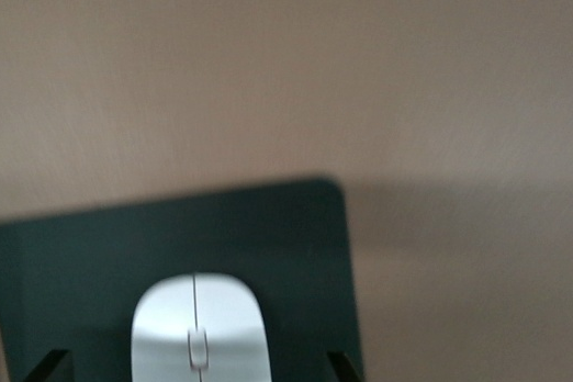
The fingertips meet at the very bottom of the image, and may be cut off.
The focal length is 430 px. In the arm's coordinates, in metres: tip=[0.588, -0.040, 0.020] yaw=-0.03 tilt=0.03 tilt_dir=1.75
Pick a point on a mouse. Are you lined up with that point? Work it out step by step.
Mouse: at (200, 377)
Where the gripper would land: (200, 367)
Gap right in the picture ≈ 0.000 m
Gap up in the picture ≈ -0.004 m
Picture right, in the arm's axes = (cos(yaw), sin(yaw)) = (cos(-0.03), sin(-0.03)) = (1.000, -0.030)
Picture up, in the arm's axes = (-sin(yaw), cos(yaw)) = (0.030, 1.000)
Move = gap right · picture right + gap up · picture up = 0.000 · (1.000, -0.030) + (-0.004) · (0.030, 1.000) = (0.000, -0.004) m
Goal = tip + move = (0.588, -0.040) + (0.000, -0.004) = (0.588, -0.044) m
Distance to move = √(0.000² + (-0.004)²) = 0.004 m
Lined up (within 0.02 m)? 0.004 < 0.02, so yes
